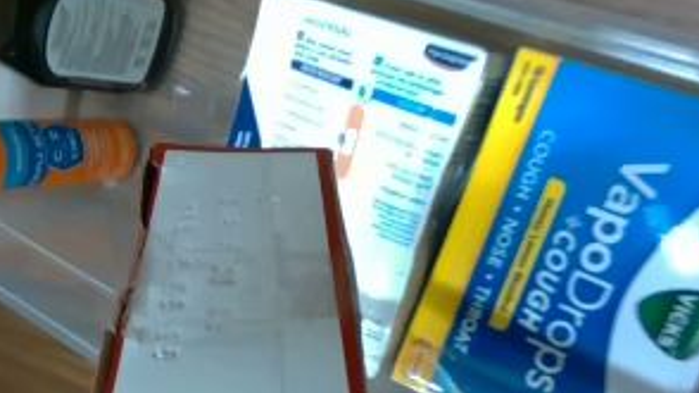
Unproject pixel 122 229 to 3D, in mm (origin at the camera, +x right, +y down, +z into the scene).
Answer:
(-104, 15, 342)

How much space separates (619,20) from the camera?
0.838 feet

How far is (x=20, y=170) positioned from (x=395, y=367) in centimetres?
15.5

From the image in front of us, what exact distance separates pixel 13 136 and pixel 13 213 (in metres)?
0.112

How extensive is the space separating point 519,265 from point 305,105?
0.083m

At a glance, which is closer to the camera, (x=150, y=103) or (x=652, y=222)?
(x=652, y=222)

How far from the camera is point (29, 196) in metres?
0.366

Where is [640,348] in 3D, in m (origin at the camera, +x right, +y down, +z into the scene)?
(0.079, 0.042, 0.223)

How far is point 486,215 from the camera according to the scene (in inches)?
9.45

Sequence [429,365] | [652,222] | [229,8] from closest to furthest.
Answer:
[652,222], [429,365], [229,8]

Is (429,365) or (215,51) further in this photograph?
(215,51)

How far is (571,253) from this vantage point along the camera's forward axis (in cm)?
22.9

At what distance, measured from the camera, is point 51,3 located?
0.257 metres

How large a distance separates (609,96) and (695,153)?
26 millimetres

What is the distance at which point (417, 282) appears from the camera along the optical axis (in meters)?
0.247

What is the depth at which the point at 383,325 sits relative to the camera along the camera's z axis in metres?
0.245

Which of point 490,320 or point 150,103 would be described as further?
point 150,103

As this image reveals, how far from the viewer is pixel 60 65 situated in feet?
0.891

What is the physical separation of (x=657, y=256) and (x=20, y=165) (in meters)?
0.215

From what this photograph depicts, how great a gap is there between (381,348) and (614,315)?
6.8 centimetres

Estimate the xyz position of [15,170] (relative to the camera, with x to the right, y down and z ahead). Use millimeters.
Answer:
(-125, -10, 276)

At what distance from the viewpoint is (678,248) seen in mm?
218

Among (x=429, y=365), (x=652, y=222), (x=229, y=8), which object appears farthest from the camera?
(x=229, y=8)
